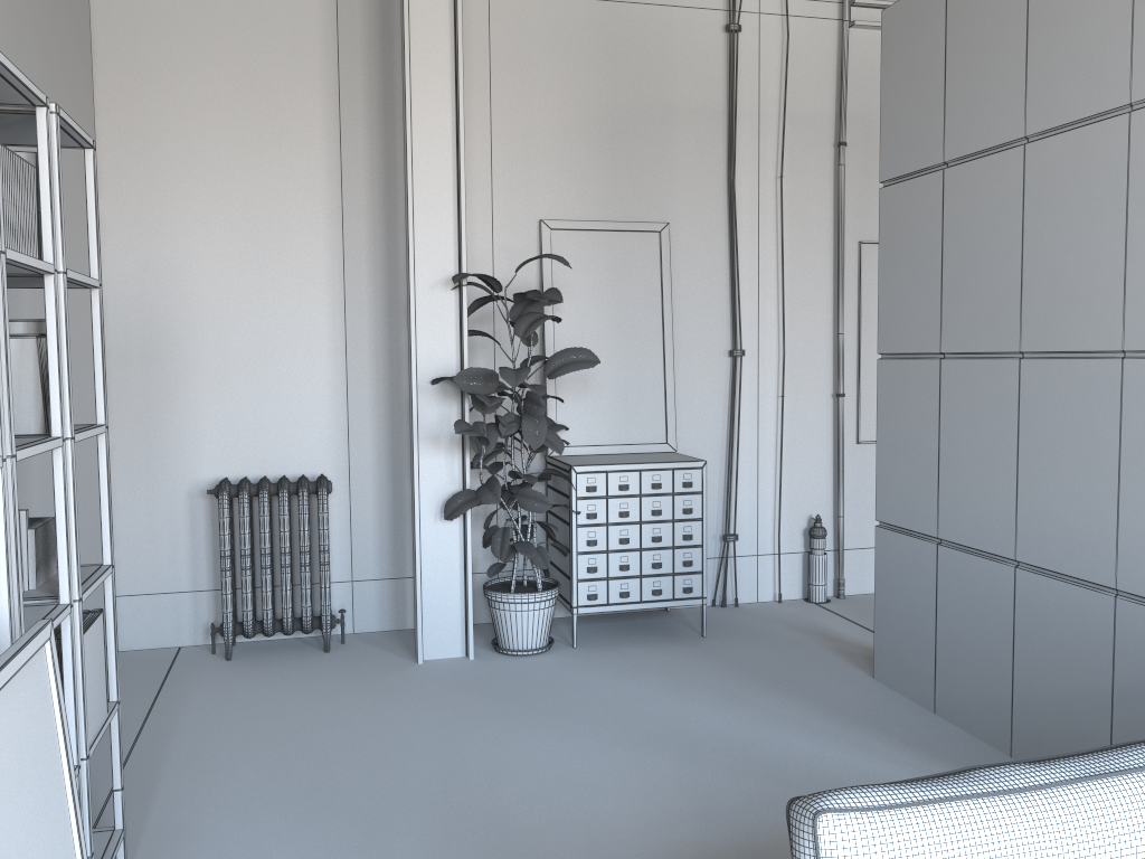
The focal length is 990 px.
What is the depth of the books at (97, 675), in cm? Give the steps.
Edges: (88, 610), (94, 738)
Physical size: about 36.1 cm
Size in pixels = sqrt((94 - 88)^2 + (738 - 610)^2) = 128 px
Depth = focal length * physical size / size in pixels = 990 * 36.1 / 128 = 279.2 cm
